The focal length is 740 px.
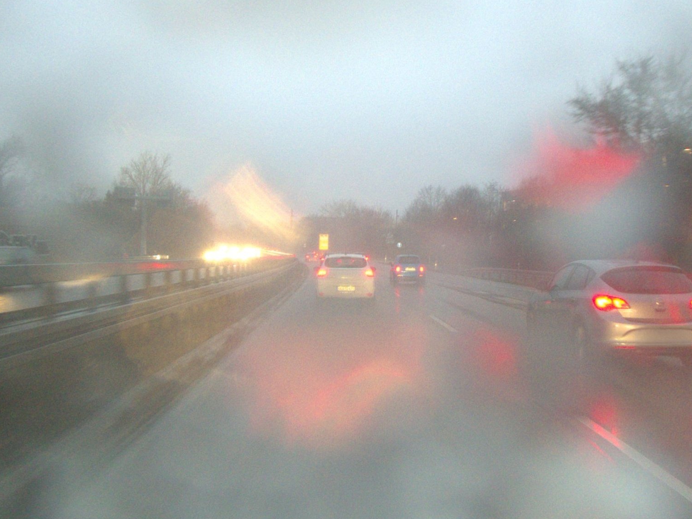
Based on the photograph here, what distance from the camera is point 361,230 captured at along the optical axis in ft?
65.8

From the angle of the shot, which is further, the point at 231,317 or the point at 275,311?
the point at 275,311

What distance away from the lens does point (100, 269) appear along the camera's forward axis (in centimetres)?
916

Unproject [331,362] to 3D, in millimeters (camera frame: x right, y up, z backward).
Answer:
(-391, -2671, -20192)

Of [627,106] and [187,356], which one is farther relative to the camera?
[627,106]

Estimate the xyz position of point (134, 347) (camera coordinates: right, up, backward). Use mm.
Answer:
(-3055, -1221, -10821)

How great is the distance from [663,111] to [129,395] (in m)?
28.2

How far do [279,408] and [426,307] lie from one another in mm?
28811

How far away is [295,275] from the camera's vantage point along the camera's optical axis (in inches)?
799

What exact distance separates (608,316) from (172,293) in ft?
25.1

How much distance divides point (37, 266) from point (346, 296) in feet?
43.9

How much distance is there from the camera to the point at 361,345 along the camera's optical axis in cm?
2018

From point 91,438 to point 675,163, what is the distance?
28244mm

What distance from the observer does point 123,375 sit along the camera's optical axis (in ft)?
28.6

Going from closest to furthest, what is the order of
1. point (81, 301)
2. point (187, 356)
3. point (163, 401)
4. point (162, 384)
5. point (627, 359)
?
point (163, 401) < point (162, 384) < point (627, 359) < point (81, 301) < point (187, 356)

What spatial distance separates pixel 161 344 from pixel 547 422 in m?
6.63

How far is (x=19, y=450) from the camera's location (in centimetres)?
580

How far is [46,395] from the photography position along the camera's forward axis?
316 inches

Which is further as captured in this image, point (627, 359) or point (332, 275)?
point (332, 275)

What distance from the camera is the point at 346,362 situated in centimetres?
2012

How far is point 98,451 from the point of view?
6037 mm

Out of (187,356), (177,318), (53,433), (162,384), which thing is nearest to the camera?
(53,433)

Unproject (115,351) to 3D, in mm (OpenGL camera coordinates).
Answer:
(-3172, -1205, -10278)
